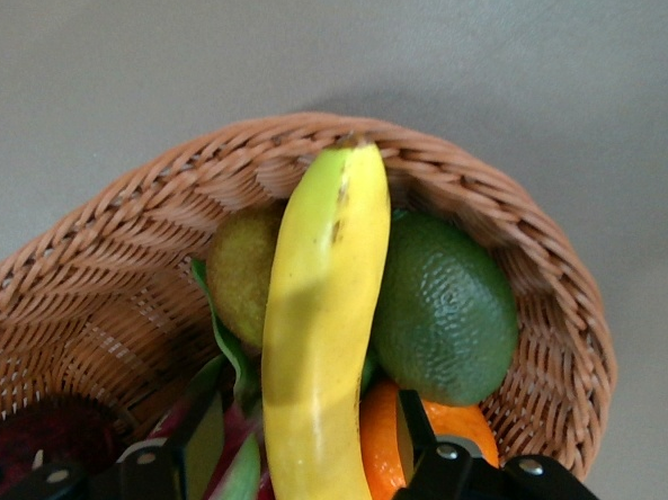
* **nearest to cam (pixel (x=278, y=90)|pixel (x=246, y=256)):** pixel (x=246, y=256)
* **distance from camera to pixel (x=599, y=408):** 17.9 centimetres
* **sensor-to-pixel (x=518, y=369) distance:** 21.2 centimetres
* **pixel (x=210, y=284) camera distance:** 20.7 centimetres
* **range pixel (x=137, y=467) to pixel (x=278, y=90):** 17.7 centimetres
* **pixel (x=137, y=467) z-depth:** 10.8 centimetres
